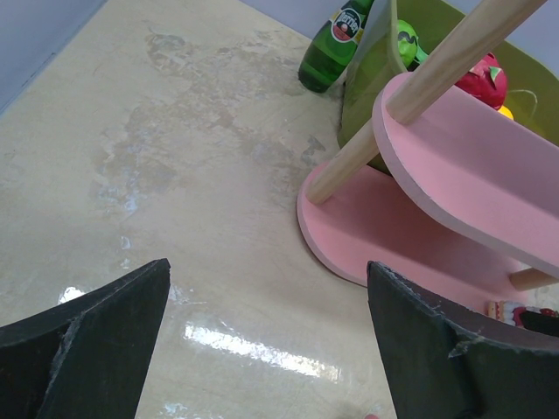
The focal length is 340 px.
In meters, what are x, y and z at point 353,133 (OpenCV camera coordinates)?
(0.107, -0.109, 0.487)

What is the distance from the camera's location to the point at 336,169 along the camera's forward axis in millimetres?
373

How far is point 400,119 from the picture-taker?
0.959 ft

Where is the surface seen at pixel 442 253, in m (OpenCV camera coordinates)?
(0.233, 0.063, 0.482)

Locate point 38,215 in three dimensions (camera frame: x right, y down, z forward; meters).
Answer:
(-0.234, 0.006, 0.332)

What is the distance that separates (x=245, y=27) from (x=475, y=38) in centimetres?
44.7

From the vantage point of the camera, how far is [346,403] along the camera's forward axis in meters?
0.366

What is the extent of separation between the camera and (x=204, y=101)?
472mm

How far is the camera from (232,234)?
0.401 meters

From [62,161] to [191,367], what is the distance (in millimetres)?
252

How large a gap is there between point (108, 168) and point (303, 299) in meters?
0.265

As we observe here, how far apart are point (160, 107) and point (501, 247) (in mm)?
412

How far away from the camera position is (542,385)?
0.050 meters

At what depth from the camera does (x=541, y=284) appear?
19.00 inches

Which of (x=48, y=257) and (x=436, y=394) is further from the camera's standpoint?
(x=48, y=257)

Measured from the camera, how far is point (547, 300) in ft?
1.884

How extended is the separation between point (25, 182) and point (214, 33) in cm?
35.7

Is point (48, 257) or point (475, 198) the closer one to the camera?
point (475, 198)

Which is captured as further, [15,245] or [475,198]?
[15,245]

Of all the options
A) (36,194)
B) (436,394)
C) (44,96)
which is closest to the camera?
(436,394)

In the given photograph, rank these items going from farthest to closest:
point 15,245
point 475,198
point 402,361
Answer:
point 15,245
point 475,198
point 402,361

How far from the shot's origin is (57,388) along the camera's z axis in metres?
0.076

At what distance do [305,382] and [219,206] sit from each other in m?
0.219
